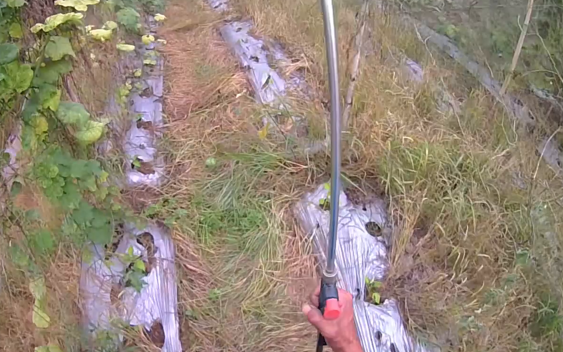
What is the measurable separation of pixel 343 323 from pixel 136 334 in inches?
41.36

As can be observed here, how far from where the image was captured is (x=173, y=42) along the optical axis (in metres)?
3.217

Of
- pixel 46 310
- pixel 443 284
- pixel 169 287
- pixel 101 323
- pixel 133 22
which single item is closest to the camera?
pixel 46 310

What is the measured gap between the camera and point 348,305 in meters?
0.410

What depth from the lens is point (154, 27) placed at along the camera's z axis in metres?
3.583

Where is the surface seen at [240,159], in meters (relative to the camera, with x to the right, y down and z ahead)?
(-0.262, -0.104, 1.838)

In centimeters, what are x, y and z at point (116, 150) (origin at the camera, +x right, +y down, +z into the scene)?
(-100.1, -16.9, 156.4)

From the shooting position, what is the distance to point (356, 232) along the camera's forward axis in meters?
1.515

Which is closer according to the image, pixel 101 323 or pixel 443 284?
pixel 101 323

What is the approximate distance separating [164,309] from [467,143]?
2.023 m

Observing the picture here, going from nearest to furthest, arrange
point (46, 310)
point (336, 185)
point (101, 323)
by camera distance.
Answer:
point (336, 185)
point (46, 310)
point (101, 323)

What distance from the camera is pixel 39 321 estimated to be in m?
0.577

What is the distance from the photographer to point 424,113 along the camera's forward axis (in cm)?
193.5

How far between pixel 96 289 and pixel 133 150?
1.085 m

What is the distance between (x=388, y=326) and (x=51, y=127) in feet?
5.709

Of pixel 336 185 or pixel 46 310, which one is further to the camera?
pixel 46 310

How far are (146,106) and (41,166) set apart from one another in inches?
67.30

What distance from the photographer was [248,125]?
1986mm

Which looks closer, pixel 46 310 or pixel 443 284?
pixel 46 310

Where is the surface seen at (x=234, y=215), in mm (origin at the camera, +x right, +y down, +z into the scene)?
(-273, 231, 1661)

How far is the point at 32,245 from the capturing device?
697 mm

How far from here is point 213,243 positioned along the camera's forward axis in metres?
1.560

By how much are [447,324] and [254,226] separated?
3.879ft
